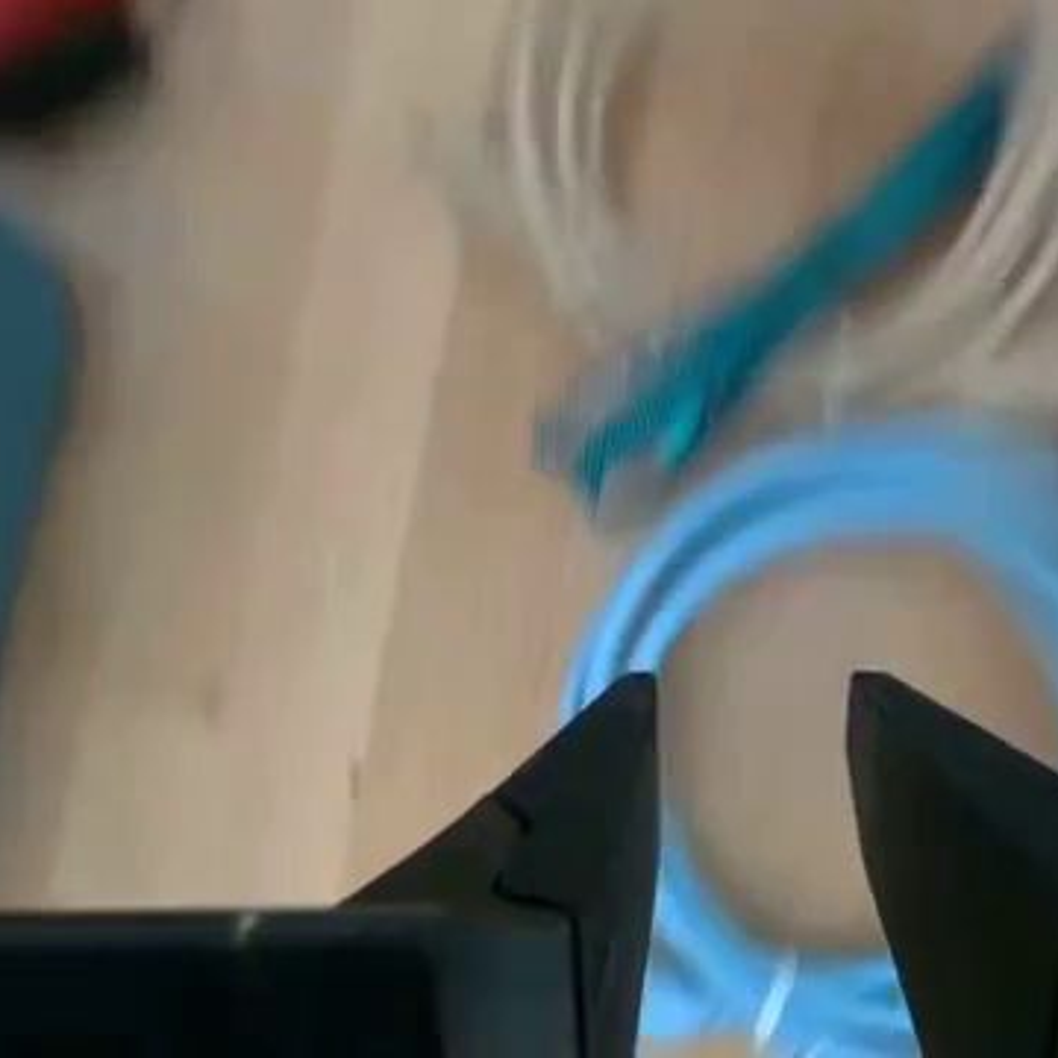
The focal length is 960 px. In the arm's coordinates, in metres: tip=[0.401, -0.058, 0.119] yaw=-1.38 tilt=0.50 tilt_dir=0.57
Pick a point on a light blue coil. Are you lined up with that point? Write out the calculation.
Light blue coil: pixel (889, 589)
Spot straight below the gripper: (807, 676)
Error right in the picture ≈ 0.019 m
Error up in the picture ≈ 0.021 m
Picture right, in the arm's axes = (cos(yaw), sin(yaw)) = (cos(-1.38), sin(-1.38)) = (0.190, -0.982)
Picture up, in the arm's axes = (-sin(yaw), cos(yaw)) = (0.982, 0.190)
Move = error right × picture right + error up × picture up = 0.019 × (0.190, -0.982) + 0.021 × (0.982, 0.190) = (0.024, -0.015) m
Target = tip + move = (0.401, -0.058) + (0.024, -0.015) = (0.425, -0.073) m
Length of the move = √(0.024² + (-0.015)²) = 0.028 m
Lined up (within 0.02 m)? 0.028 ≥ 0.02, so no
